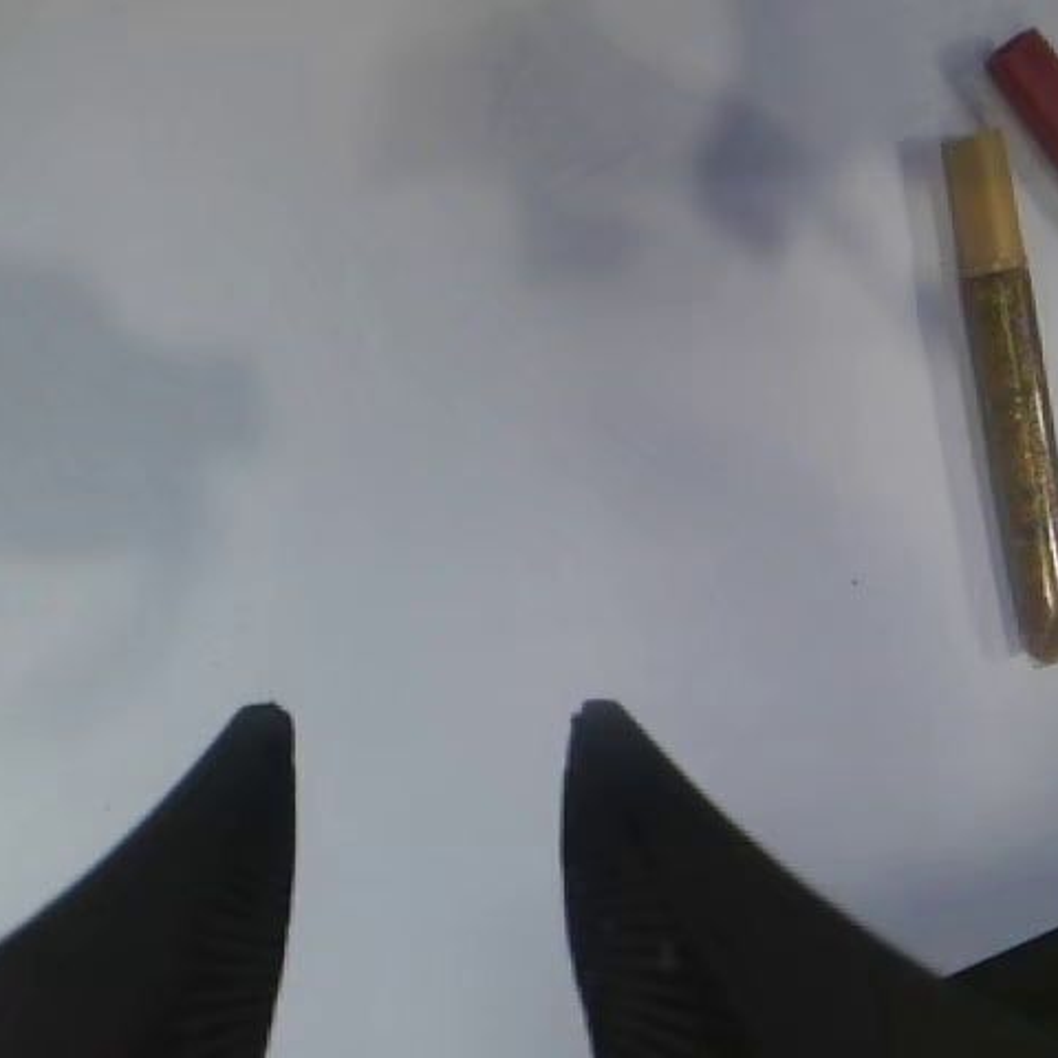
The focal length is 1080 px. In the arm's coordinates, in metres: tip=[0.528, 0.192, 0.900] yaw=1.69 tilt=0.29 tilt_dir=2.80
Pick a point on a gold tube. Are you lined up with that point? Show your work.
Gold tube: at (1010, 397)
Going straight down, the gripper lands at: (346, 571)
Gap right in the picture ≈ 0.156 m
Gap up in the picture ≈ 0.041 m
Picture right, in the arm's axes = (cos(yaw), sin(yaw)) = (cos(1.69), sin(1.69)) = (-0.119, 0.993)
Picture up, in the arm's axes = (-sin(yaw), cos(yaw)) = (-0.993, -0.119)
Move = gap right × picture right + gap up × picture up = 0.156 × (-0.119, 0.993) + 0.041 × (-0.993, -0.119) = (-0.059, 0.150) m
New position = tip + move = (0.528, 0.192) + (-0.059, 0.150) = (0.469, 0.342) m
Distance to move = √((-0.059)² + 0.150²) = 0.161 m
Lined up (within 0.02 m)? 0.161 ≥ 0.02, so no
